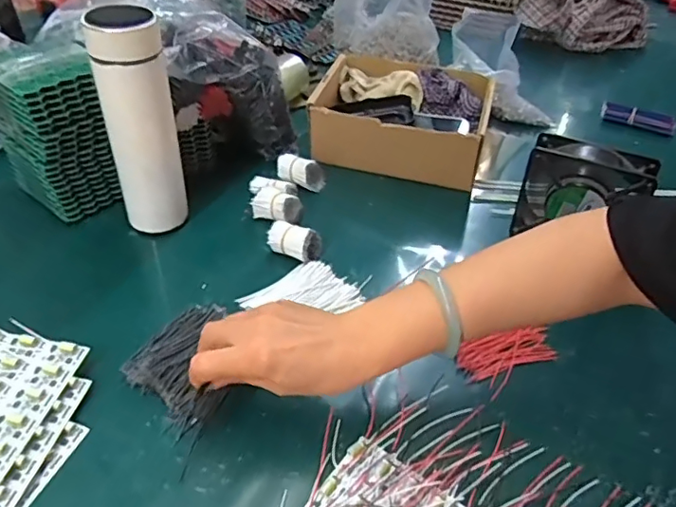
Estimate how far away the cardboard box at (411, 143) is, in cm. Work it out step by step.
Opposite edges: (309, 101), (485, 136)
Real size ≈ 23.4 cm
Apparent size = √((485 − 309)² + (136 − 101)²) = 179 px
Focal length ≈ 550 px
Depth = focal length × real size / apparent size = 550 × 23.4 / 179 = 71.9 cm
